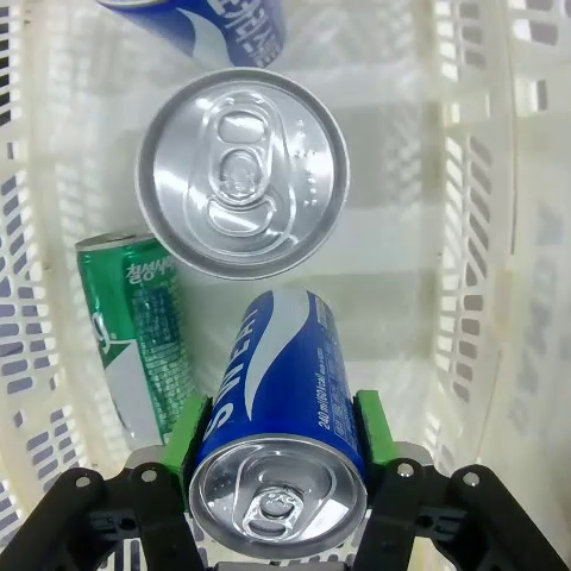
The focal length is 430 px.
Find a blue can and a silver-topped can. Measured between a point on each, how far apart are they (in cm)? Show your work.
Blue can: pixel (223, 32), depth ≈ 12.5 cm
Silver-topped can: pixel (243, 171), depth ≈ 10.0 cm
Difference across the image ≈ 5.8 cm
Depth difference = 12.5 − 10.0 = 2.5 cm
Straight-line distance = √(difference across the image² + depth difference²) = √(5.8² + 2.5²) = 6.3 cm
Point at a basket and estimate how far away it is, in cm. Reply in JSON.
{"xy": [478, 112], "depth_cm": 14.8}
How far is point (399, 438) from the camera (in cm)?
26.1
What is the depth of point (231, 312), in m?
0.251
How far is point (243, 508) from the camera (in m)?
0.107
